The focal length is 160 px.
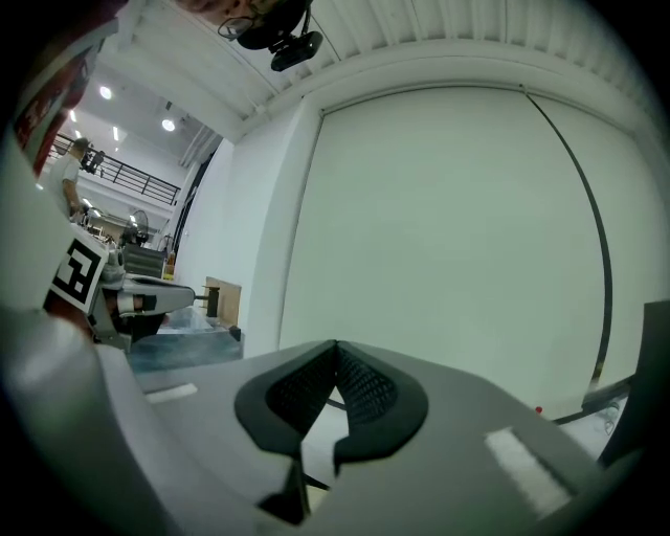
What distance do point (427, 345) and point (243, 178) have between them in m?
1.555

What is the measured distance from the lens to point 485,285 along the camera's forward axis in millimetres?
450

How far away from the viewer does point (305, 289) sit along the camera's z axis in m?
0.797

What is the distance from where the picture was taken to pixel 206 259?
1.077m

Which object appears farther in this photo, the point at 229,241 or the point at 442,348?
the point at 229,241

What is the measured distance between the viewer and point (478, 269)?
47.0 centimetres

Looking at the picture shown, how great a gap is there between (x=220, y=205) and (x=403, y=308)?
1581 millimetres

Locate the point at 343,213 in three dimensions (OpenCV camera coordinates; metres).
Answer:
(0.029, -0.254, 0.780)

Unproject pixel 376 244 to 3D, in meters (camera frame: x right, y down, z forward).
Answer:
(0.165, -0.082, 0.672)

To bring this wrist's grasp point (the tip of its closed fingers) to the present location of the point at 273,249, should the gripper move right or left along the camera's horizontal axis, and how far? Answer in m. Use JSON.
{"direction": "left", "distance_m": 0.337}

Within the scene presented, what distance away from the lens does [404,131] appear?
710 millimetres

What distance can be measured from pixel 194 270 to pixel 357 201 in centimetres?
159.7

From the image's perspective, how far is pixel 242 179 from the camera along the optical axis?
1059mm

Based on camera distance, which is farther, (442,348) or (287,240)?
(287,240)

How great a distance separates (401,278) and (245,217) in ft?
3.042

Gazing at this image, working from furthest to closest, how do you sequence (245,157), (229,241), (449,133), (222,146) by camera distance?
1. (222,146)
2. (245,157)
3. (229,241)
4. (449,133)

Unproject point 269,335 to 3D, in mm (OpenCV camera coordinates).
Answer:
(-372, 393, 779)

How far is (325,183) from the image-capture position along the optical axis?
881 mm

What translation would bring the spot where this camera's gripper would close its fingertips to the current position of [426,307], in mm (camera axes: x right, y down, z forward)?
(336, 111, 429)

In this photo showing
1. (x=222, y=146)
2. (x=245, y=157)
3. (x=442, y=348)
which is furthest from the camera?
(x=222, y=146)

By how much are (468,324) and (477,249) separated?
0.908 feet

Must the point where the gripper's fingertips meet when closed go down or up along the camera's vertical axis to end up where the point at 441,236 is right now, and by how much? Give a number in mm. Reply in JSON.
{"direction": "up", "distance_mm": 160}

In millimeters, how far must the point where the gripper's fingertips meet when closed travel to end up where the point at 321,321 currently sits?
655

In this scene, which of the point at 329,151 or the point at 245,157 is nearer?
the point at 329,151

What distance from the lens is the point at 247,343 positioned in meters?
0.663

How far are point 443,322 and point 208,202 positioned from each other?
2218 mm

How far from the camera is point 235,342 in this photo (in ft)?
2.022
